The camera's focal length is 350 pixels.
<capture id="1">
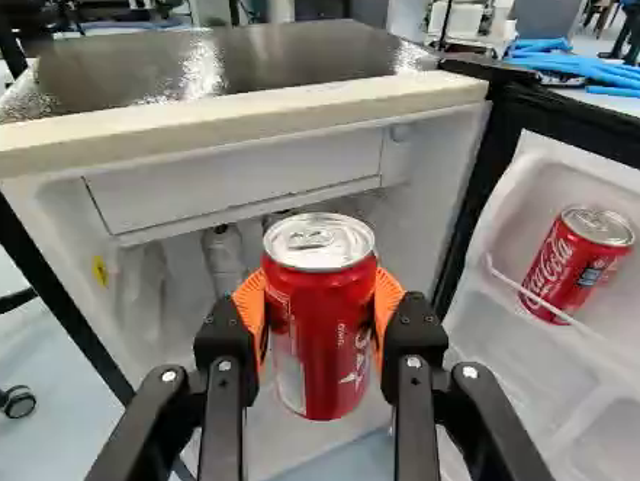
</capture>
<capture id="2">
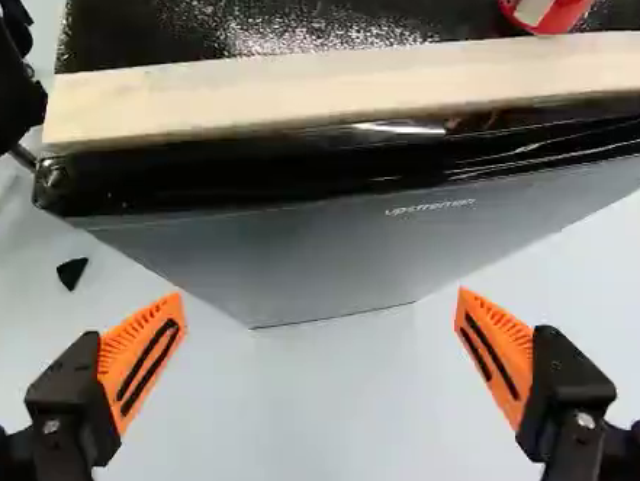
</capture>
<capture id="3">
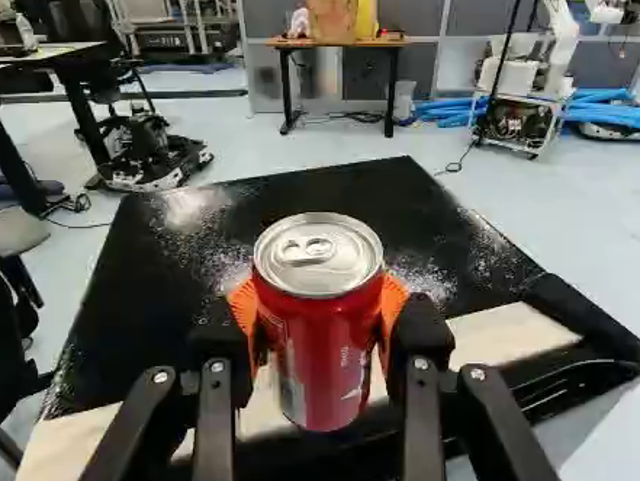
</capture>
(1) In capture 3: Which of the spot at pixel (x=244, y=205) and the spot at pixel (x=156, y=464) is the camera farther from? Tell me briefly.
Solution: Looks like the spot at pixel (x=244, y=205).
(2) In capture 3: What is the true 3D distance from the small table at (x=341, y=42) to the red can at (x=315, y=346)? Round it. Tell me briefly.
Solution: Looks like 2.53 meters.
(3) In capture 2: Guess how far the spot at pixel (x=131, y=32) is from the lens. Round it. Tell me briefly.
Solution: 0.21 meters or so.
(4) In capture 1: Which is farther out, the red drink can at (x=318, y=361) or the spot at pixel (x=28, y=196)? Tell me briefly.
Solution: The spot at pixel (x=28, y=196) is deeper.
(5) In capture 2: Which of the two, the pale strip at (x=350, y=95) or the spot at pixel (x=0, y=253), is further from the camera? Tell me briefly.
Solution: the spot at pixel (x=0, y=253)
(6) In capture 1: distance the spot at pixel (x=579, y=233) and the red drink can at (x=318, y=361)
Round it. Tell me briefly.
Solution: Around 0.24 meters, point to point.
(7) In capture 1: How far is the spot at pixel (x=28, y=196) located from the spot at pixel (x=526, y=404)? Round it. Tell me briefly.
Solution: Close to 0.51 meters.
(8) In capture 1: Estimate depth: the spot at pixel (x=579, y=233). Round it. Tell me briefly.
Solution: About 0.27 meters from the camera.
